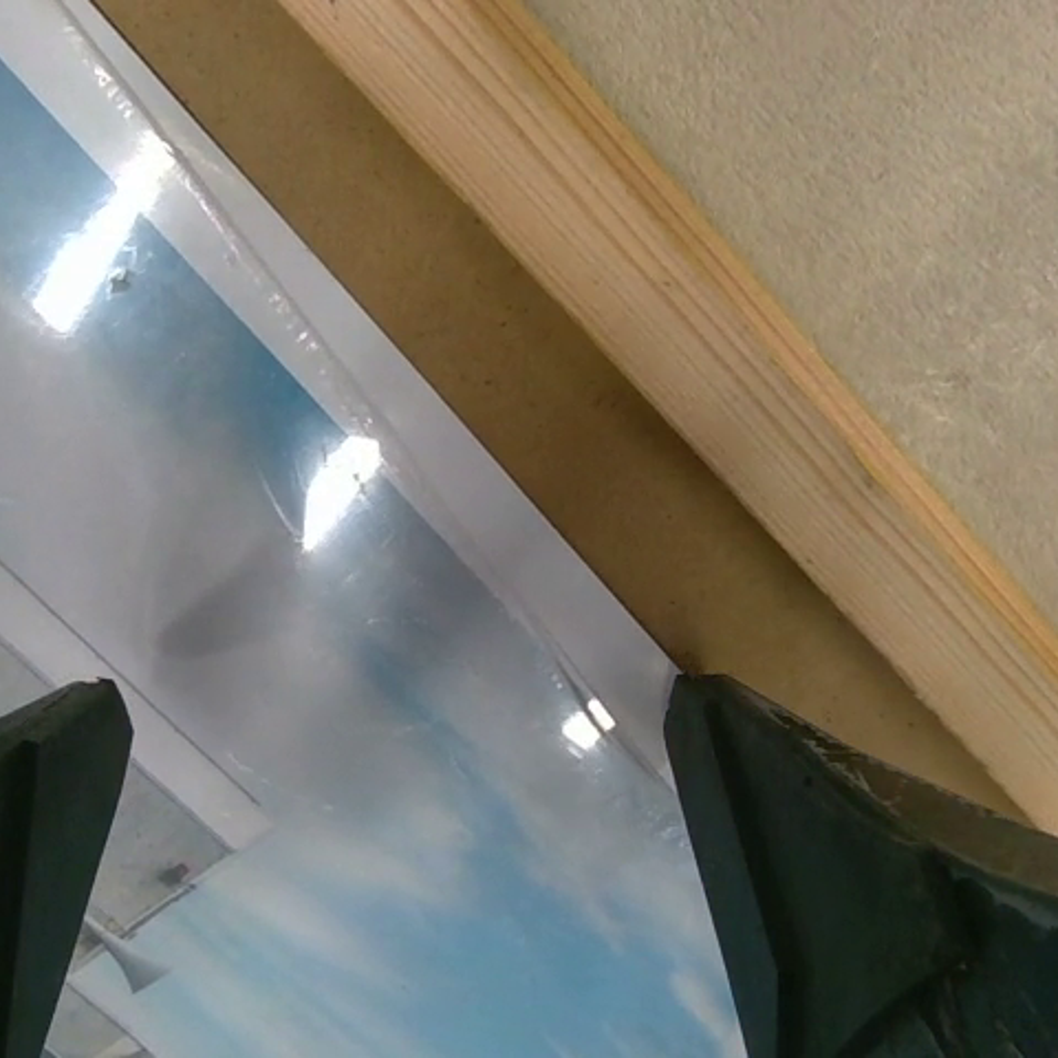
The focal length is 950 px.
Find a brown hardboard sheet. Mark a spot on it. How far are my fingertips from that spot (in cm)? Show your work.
Where the fingertips would meet: at (400, 698), depth ≈ 14.8 cm
Brown hardboard sheet: at (706, 578), depth ≈ 14.7 cm
Forward = object depth - fingertip depth = 14.7 - 14.8 = -0.1 cm
Right of the fingertips ≈ 4.8 cm
Down from the fingertips ≈ -1.9 cm
Straight-line distance = √(forward² + right² + down²) = √((-0.1)² + 4.8² + (-1.9)²) = 5.2 cm
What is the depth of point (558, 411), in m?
0.139
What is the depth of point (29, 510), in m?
0.153
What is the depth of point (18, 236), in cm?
13.7
